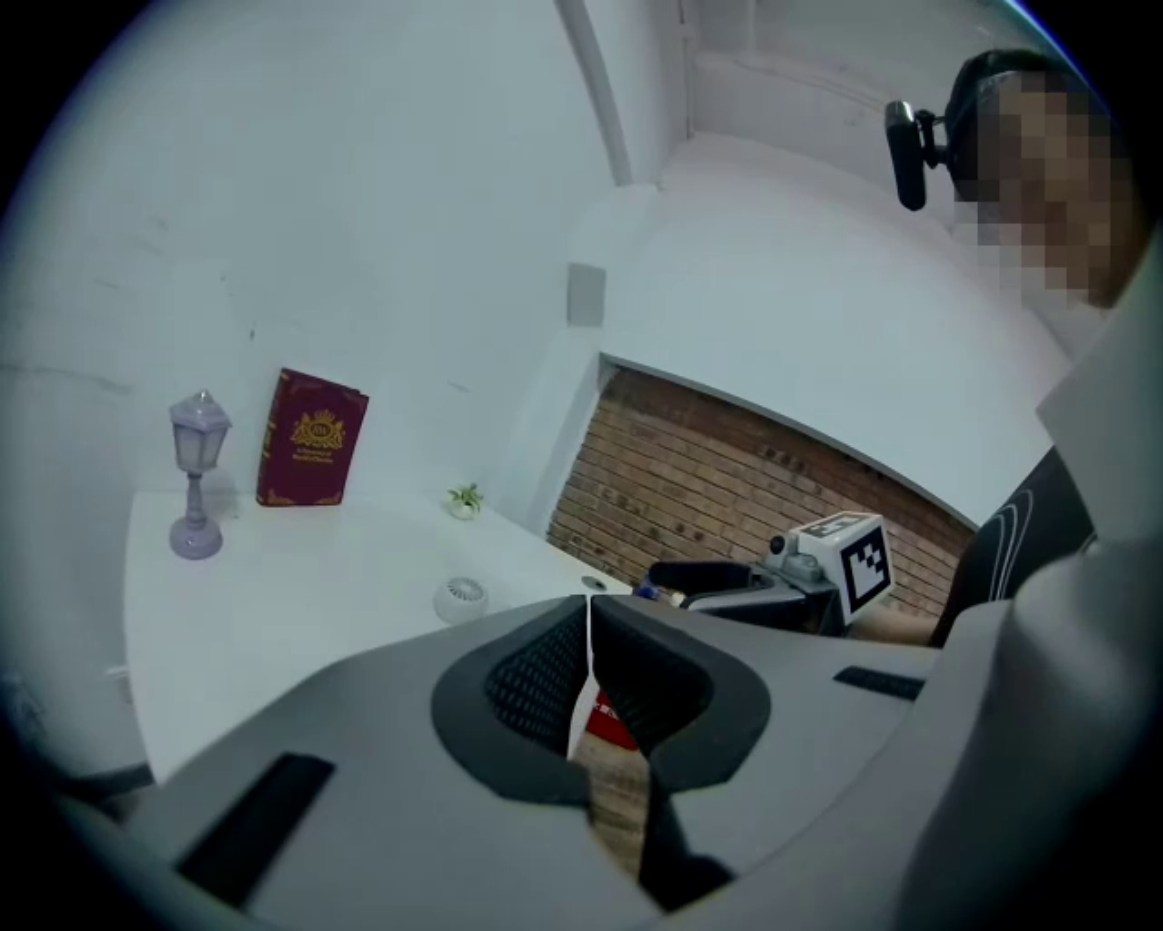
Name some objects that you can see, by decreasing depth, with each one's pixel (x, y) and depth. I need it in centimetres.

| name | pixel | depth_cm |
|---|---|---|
| small green potted plant | [466, 502] | 63.2 |
| white round device | [458, 600] | 32.6 |

